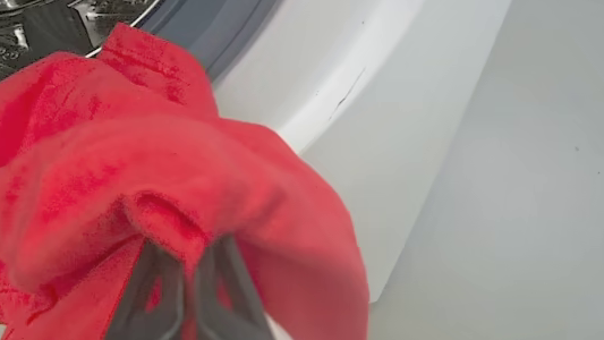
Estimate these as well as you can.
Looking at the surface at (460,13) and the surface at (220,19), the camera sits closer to the surface at (220,19).
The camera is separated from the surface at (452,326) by 25.0 in.
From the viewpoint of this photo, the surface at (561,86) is 39.0 in away.
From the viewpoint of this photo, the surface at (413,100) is 15.5 in away.
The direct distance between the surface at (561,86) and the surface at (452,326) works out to 20.9 in.
